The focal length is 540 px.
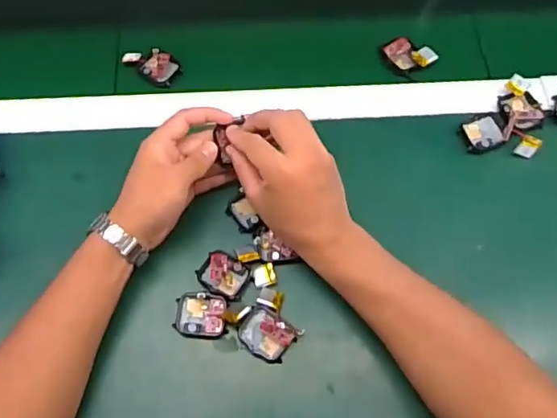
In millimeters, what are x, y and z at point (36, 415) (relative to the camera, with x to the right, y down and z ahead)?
(-188, 161, 410)

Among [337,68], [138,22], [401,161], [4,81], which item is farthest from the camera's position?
[337,68]

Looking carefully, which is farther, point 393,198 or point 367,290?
point 393,198

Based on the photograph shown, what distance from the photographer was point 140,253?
18.10 inches

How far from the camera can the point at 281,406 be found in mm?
452

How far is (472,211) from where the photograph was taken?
1.759ft

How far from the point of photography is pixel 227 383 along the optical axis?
0.46 meters

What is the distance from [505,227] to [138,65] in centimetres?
41.4

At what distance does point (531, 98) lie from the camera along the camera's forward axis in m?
0.56

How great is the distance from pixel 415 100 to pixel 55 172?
0.38 m

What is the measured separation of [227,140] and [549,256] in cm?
32.3

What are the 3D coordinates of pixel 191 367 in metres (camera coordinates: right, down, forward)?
(-0.075, 0.137, 0.461)

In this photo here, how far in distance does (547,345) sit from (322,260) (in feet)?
0.74

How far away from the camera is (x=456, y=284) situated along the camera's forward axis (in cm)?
51.1

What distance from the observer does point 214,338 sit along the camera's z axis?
466mm

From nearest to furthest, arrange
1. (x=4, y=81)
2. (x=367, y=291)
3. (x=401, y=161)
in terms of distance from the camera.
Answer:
(x=367, y=291), (x=401, y=161), (x=4, y=81)

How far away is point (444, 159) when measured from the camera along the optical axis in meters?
0.54

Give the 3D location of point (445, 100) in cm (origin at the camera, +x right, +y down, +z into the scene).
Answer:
(17.5, -11.3, 56.7)

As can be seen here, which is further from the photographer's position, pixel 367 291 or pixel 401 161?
pixel 401 161

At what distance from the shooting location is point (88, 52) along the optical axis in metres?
0.74

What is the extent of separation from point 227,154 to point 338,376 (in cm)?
21.7

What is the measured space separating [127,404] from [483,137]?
0.42m

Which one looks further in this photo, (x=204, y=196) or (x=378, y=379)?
(x=204, y=196)
